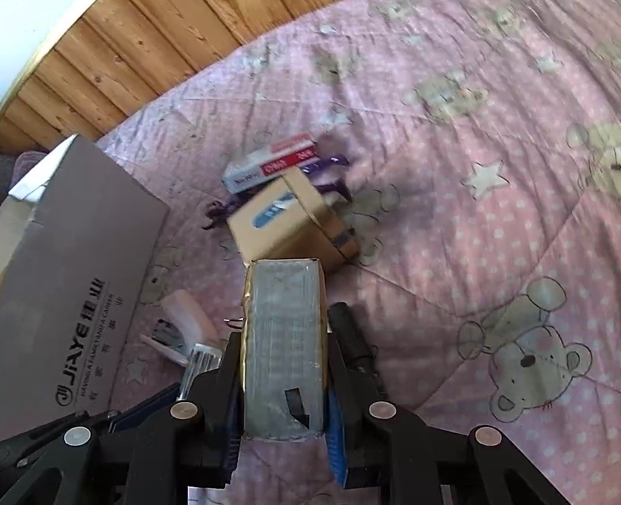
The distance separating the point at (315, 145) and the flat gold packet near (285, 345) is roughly 0.173m.
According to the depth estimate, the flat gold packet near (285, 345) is 0.095m from the camera.
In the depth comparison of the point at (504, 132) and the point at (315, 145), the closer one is the point at (504, 132).
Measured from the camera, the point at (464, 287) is 0.165m away.
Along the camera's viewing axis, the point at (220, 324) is 0.226m out.
